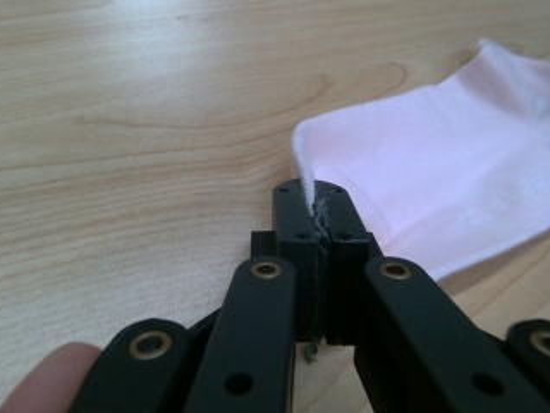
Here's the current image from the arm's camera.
(1) So how far away from us is the sock at (456,176) in this picture?
Solution: 13.8 centimetres
(2) Depth check: is the point at (201,24) in front of the point at (260,293) from the camera's point of view?
Solution: no
(3) How distant is the point at (4,30) from the sock at (456,176)?
Solution: 17.1 centimetres
(4) Say the depth of the point at (4,30).
Solution: 13.0 centimetres
(5) How do the point at (377,169) and the point at (287,81) compare, which is closer to the camera?
Solution: the point at (377,169)
(6) Let me know the depth of the point at (341,85).
Solution: 15.8 centimetres
(7) How far off is the point at (260,93) from whoever took this picture?
Solution: 14.4 centimetres
(8) What's the straight distance from the point at (287,81) over to the point at (201,24)?
Solution: 4.4 centimetres
